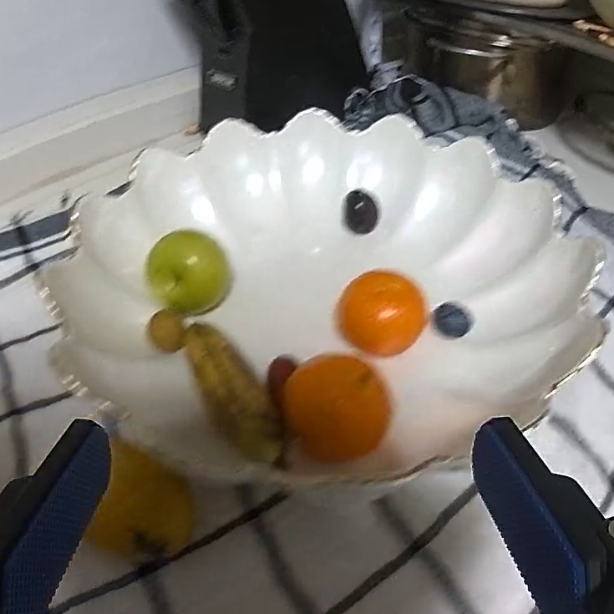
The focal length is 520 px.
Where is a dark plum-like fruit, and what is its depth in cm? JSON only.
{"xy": [361, 212], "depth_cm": 34.1}
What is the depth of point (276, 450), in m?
0.20
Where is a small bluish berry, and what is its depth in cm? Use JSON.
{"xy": [453, 321], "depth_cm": 27.3}
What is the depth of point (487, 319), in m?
0.28
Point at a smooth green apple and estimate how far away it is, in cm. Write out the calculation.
Location: (190, 271)
Edge pixels: (168, 233), (208, 312)
Span in pixels = sqrt((208 - 168)^2 + (312 - 233)^2) = 89 px
Physical span: about 4.9 cm
Depth = focal length * physical span / span in pixels = 520 * 4.9 / 89 = 28.6 cm
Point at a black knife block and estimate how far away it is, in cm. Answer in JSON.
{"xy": [276, 16], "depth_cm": 39.5}
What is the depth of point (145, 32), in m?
0.46
